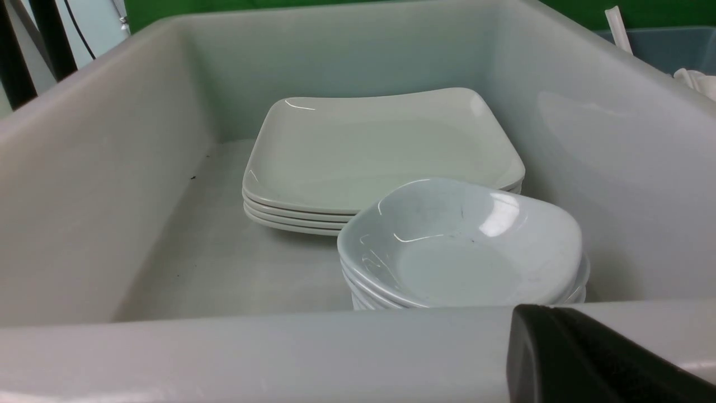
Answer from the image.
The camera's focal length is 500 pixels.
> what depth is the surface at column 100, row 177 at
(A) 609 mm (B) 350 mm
(B)
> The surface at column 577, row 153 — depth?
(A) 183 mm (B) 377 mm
(B)
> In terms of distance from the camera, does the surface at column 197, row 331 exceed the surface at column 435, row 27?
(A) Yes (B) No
(B)
